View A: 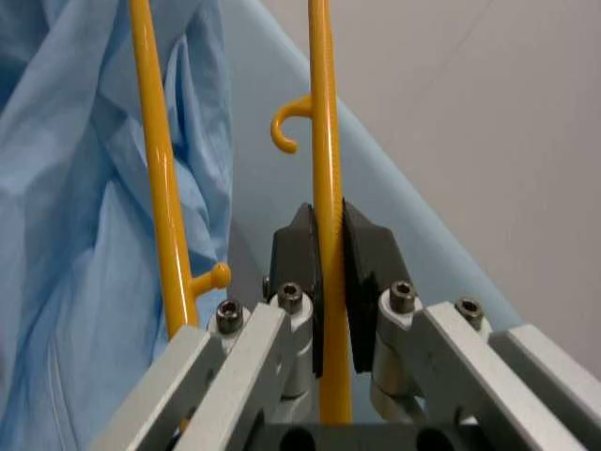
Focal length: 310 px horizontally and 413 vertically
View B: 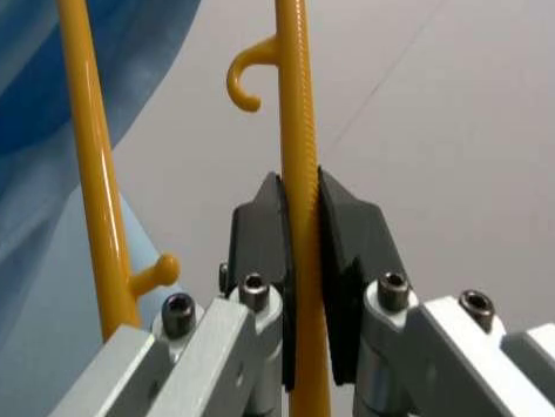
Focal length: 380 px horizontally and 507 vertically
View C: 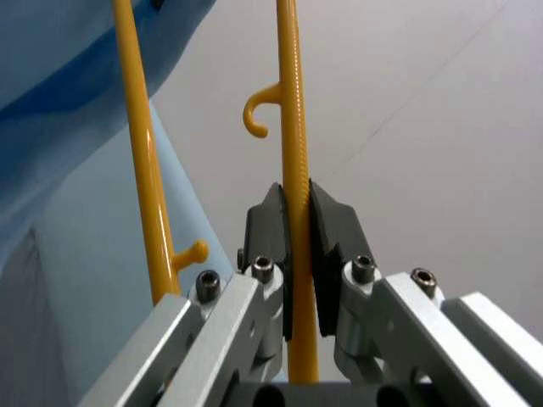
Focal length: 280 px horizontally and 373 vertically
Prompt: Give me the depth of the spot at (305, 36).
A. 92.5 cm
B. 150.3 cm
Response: A.

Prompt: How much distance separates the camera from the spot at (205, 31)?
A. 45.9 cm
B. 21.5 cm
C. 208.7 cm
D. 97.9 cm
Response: D.

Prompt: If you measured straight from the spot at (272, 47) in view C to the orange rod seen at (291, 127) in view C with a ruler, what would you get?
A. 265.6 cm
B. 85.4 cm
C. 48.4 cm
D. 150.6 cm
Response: B.

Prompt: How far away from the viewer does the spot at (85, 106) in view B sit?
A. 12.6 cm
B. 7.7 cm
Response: A.

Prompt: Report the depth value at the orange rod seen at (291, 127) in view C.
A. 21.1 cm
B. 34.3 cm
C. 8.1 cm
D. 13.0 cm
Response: D.

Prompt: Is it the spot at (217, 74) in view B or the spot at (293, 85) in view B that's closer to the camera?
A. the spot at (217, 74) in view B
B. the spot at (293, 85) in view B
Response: B.

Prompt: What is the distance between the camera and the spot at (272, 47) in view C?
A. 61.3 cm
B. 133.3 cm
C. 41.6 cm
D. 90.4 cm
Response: D.

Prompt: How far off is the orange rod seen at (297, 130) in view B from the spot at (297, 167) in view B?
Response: 1.0 cm

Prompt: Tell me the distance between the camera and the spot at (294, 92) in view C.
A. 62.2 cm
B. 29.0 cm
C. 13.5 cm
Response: C.

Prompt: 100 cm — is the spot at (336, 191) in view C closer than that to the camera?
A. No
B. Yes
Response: B.

